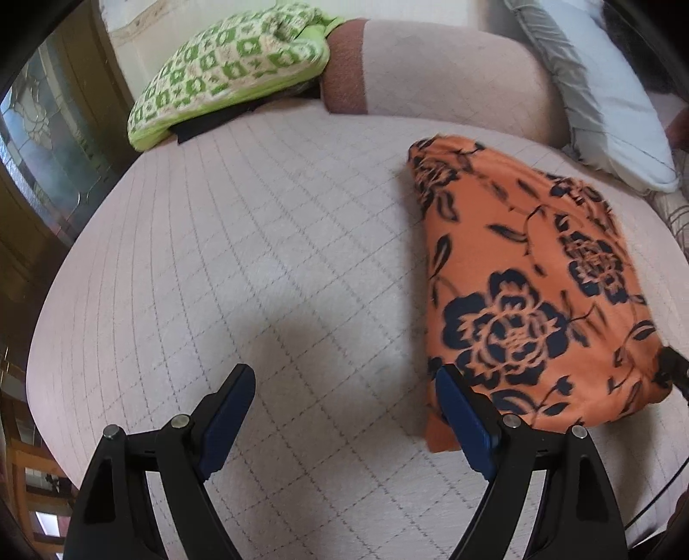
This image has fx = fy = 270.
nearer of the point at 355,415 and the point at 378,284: the point at 355,415
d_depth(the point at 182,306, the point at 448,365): 11.2cm
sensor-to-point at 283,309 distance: 20.6cm
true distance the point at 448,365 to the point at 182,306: 22.5cm
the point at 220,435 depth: 7.1cm
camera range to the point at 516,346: 12.0cm
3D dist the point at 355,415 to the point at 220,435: 10.5cm
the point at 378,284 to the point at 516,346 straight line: 11.8cm
